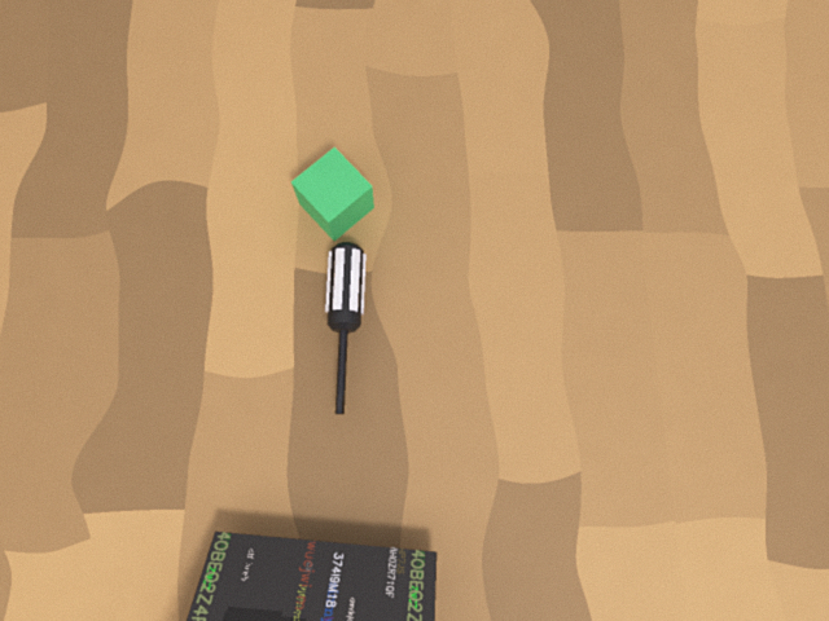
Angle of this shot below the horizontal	77 deg
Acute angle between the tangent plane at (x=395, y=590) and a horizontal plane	36 deg
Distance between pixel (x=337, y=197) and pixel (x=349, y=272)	41mm
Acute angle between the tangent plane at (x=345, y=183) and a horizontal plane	0 deg
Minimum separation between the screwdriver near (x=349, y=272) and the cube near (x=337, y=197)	6mm
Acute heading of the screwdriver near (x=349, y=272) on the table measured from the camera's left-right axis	89 deg
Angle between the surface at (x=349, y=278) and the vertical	82 deg
